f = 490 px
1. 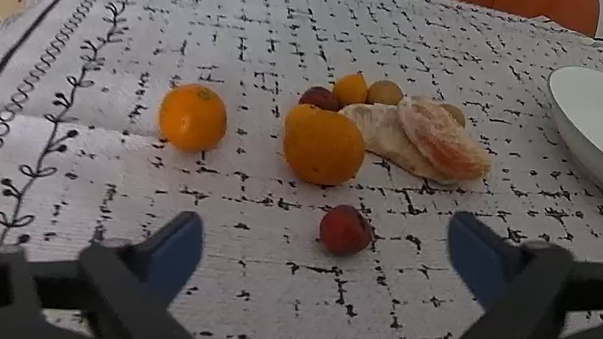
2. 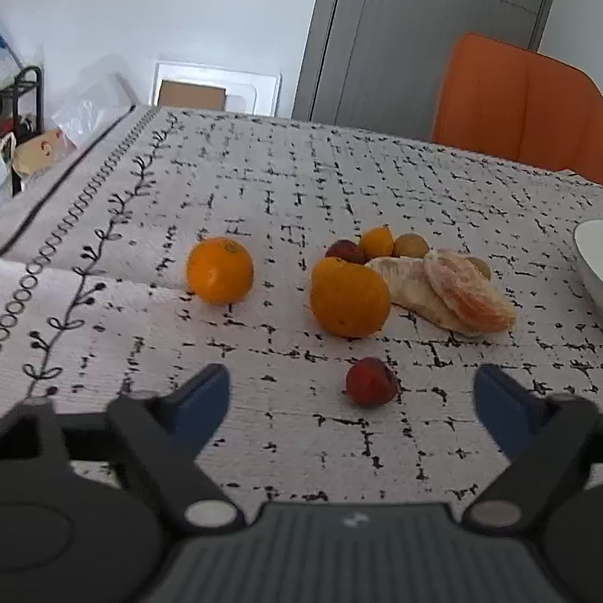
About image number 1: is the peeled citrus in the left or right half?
right
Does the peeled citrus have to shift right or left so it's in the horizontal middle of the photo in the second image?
left
